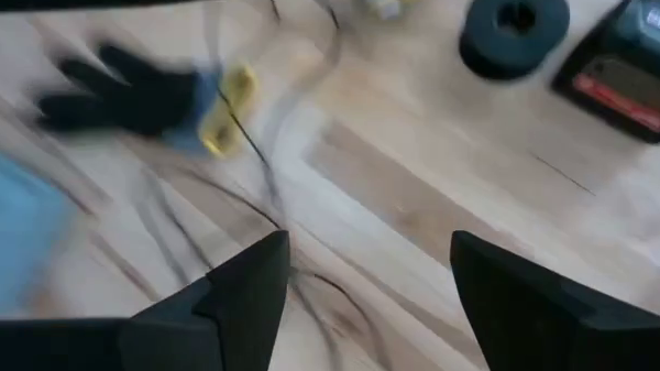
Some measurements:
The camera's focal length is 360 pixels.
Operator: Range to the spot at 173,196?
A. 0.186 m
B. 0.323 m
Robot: B. 0.323 m
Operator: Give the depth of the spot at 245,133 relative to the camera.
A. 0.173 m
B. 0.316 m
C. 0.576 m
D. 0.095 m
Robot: B. 0.316 m
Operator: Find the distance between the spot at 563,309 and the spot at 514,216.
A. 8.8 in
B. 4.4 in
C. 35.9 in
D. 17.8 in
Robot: A. 8.8 in
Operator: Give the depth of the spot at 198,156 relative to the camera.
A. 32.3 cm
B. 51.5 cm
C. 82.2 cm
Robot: A. 32.3 cm
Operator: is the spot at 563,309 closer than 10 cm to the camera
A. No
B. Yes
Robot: B. Yes
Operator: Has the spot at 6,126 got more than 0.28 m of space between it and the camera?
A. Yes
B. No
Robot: A. Yes
